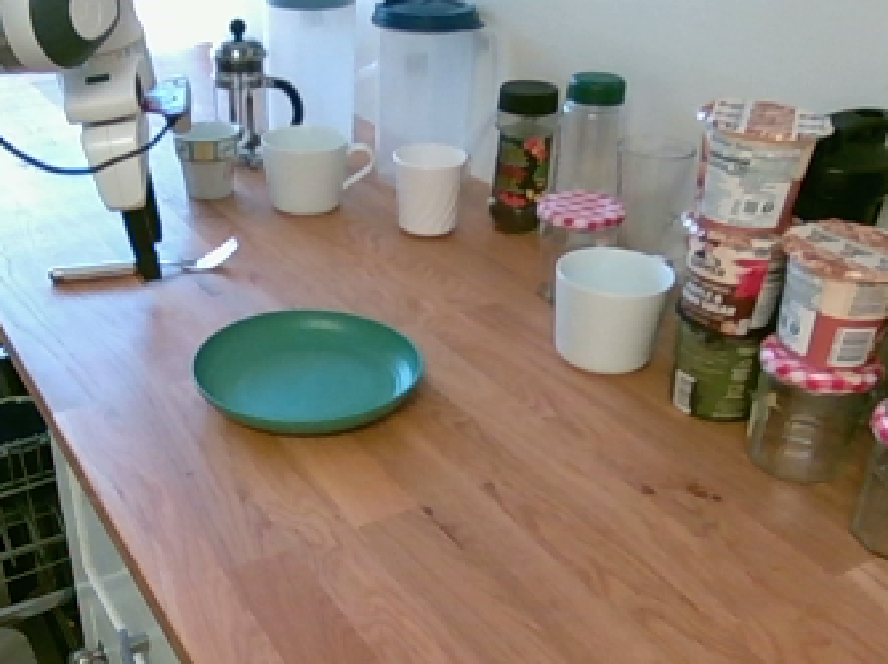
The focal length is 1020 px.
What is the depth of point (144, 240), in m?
0.986
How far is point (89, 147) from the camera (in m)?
0.892
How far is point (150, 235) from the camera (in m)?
0.983
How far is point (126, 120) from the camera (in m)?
0.895
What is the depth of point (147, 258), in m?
1.002
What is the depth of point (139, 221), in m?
0.971
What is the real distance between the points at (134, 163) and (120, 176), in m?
0.017
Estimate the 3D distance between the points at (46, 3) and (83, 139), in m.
0.128
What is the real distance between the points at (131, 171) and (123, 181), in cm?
1.2
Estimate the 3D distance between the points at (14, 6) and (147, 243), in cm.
25.7
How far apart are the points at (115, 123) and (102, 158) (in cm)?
3.2
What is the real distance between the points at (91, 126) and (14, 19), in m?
0.121
